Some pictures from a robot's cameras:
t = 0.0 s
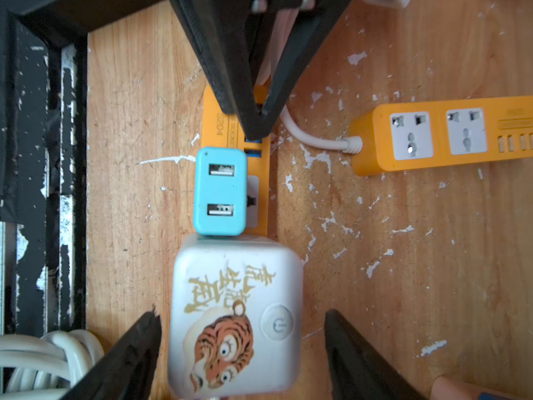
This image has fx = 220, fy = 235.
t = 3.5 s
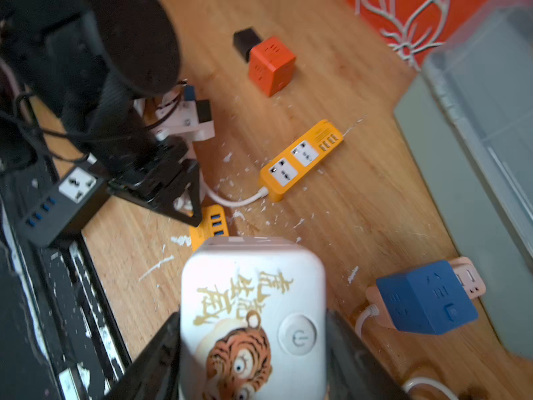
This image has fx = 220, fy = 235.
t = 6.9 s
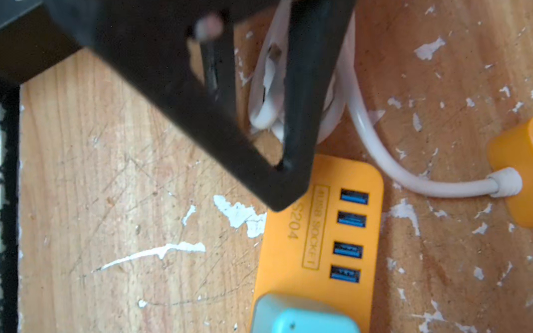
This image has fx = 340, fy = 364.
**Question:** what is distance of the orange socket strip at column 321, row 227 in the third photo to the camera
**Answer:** 0.141 metres

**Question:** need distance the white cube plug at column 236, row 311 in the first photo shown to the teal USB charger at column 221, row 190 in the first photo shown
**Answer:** 0.049 metres

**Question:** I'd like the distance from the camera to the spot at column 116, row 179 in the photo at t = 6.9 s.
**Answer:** 0.179 metres

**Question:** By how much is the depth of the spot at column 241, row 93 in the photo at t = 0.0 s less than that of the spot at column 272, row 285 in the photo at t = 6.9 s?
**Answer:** 0.026 metres

